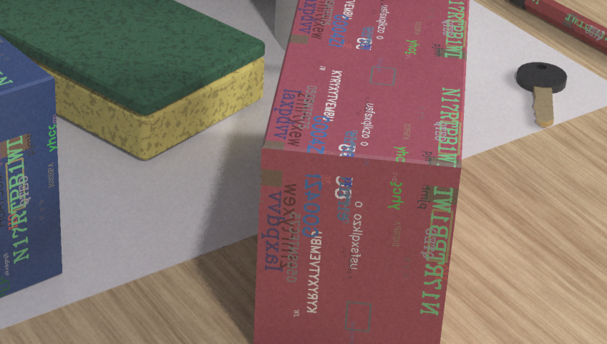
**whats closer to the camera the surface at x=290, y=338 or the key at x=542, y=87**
surface at x=290, y=338

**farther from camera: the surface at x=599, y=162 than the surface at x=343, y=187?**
Yep.

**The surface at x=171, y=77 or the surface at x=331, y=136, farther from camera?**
surface at x=171, y=77

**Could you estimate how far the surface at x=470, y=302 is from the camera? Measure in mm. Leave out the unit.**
539

